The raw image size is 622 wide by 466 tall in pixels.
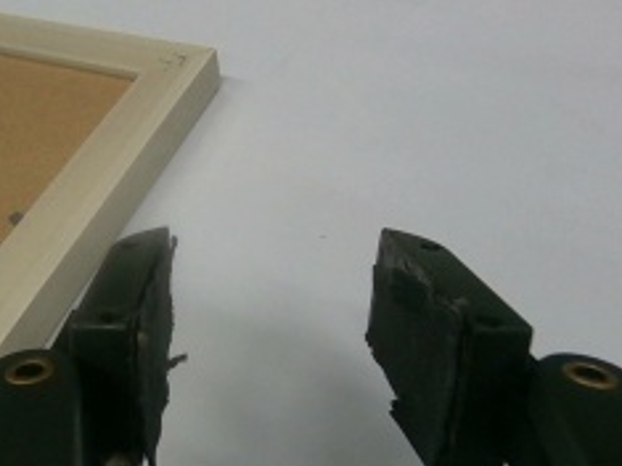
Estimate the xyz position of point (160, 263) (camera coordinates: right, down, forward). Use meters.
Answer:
(-0.026, 0.005, 0.096)

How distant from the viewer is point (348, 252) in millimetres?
190

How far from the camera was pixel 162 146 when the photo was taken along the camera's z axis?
0.675ft

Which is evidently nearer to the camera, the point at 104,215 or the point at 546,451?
the point at 546,451

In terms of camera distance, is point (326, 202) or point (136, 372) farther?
point (326, 202)

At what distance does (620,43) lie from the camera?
263 millimetres

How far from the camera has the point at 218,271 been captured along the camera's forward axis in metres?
0.183

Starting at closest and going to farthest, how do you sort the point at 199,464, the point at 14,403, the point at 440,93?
the point at 14,403 → the point at 199,464 → the point at 440,93

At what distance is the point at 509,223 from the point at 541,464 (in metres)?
0.141

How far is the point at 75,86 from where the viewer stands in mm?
221

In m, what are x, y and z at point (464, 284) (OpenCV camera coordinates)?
(0.020, 0.007, 0.079)

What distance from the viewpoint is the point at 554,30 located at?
0.884 feet

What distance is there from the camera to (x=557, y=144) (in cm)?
22.4

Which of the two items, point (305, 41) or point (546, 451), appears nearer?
point (546, 451)

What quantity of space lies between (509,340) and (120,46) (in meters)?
0.212

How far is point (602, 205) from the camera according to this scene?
0.672 feet

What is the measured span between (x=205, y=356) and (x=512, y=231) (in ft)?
0.347

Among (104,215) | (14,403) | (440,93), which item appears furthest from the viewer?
(440,93)

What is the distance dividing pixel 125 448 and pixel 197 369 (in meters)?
0.085

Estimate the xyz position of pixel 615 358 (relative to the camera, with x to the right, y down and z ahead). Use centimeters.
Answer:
(8.1, 3.4, 16.9)

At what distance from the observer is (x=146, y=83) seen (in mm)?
216

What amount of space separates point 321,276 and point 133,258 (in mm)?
96

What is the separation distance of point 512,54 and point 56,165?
191 millimetres
